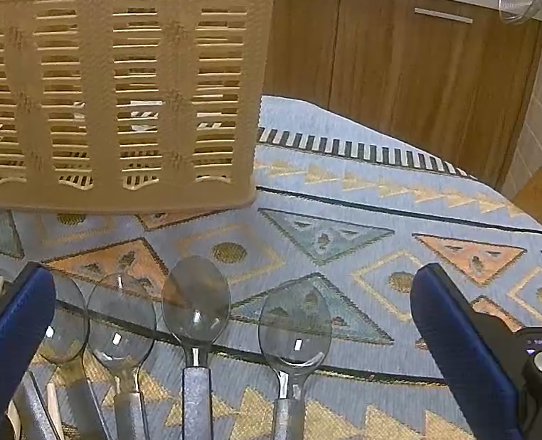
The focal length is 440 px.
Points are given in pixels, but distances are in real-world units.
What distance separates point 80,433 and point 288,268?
140 mm

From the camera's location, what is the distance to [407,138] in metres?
1.080

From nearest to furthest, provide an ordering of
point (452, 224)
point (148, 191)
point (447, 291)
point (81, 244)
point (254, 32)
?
1. point (447, 291)
2. point (254, 32)
3. point (81, 244)
4. point (148, 191)
5. point (452, 224)

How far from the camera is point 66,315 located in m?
0.198

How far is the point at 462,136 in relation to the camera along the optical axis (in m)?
1.039

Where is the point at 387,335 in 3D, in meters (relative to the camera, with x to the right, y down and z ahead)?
(0.059, 0.060, 0.213)

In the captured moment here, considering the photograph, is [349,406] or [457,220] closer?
[349,406]

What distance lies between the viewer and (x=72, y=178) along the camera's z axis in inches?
9.59

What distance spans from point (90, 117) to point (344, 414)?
7.74 inches

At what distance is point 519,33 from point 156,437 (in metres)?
1.053

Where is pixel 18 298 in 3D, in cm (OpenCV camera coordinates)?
(-5.6, 2.0, 8.6)

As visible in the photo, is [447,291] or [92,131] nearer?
[447,291]

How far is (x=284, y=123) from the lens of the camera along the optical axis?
38.2 cm

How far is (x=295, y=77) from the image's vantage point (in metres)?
1.053

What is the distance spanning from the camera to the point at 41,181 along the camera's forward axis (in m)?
0.242

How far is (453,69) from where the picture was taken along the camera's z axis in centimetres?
93.7

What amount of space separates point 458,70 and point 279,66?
446 millimetres

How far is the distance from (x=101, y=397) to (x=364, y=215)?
0.197m

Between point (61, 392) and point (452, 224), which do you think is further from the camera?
point (452, 224)

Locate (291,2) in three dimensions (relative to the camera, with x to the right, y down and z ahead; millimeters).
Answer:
(56, -507, 937)

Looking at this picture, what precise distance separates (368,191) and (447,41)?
0.786 metres

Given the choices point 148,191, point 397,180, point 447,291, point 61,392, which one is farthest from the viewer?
point 397,180

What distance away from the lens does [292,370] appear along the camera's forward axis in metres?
0.193
